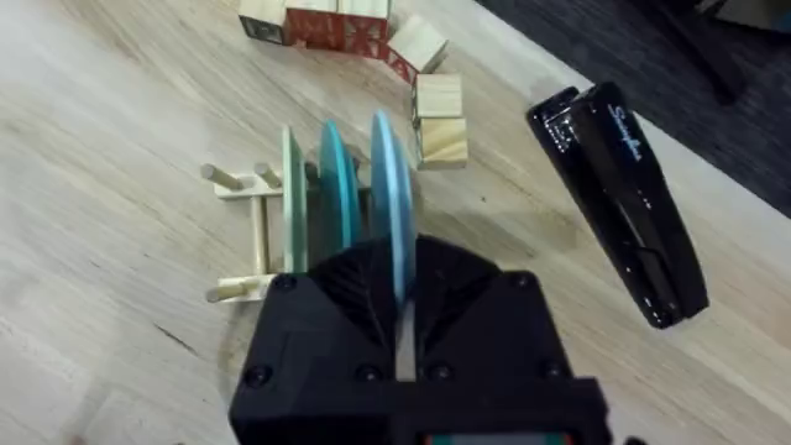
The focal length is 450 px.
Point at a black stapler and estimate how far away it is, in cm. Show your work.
Position in the image: (618, 197)
Edge pixels: (565, 90), (697, 312)
Size in pixels = sqrt((697 - 565)**2 + (312 - 90)**2) = 258 px
Physical size ~ 17.4 cm
Distance from the camera = focal length * physical size / size in pixels = 450 * 17.4 / 258 = 30.3 cm
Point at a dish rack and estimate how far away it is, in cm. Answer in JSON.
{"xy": [260, 235], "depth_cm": 30.2}
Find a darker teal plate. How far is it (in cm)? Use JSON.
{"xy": [336, 179], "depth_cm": 21.6}
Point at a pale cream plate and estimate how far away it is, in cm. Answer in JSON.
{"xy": [291, 186], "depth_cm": 20.7}
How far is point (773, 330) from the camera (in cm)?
34.1
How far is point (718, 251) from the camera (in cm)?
34.2
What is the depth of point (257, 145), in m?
0.313
